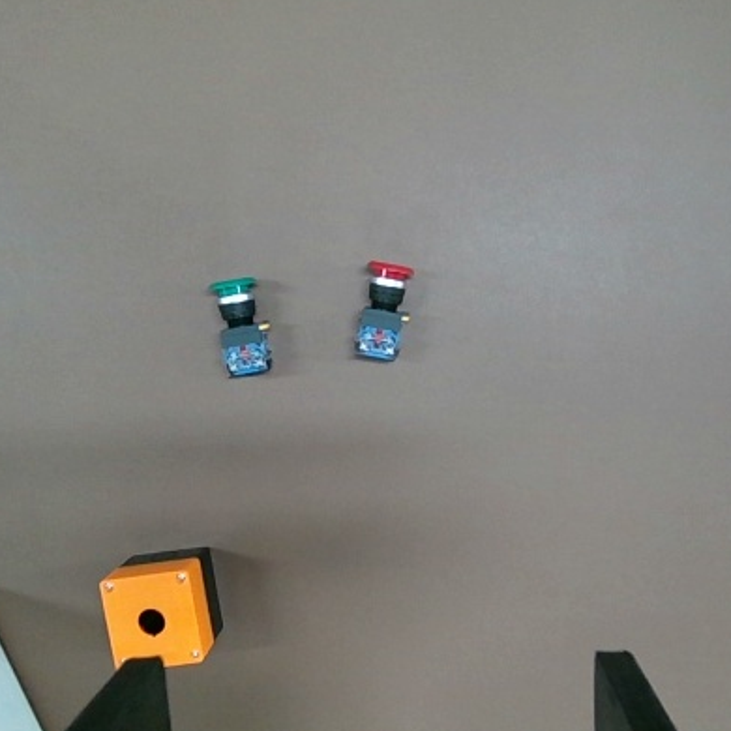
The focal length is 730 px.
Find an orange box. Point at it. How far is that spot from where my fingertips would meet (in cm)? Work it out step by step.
Where the fingertips would meet: pixel (382, 666), depth ≈ 16.4 cm
Orange box: pixel (160, 604), depth ≈ 58.0 cm
Forward = object depth - fingertip depth = 58.0 - 16.4 = 41.6 cm
Right of the fingertips ≈ -20.6 cm
Down from the fingertips ≈ 10.3 cm
Straight-line distance = sqrt(forward^2 + right^2 + down^2) = sqrt(41.6^2 + (-20.6)^2 + 10.3^2) = 47.6 cm
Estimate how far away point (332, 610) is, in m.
0.648
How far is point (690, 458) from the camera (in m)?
0.635
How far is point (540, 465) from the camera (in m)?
0.634
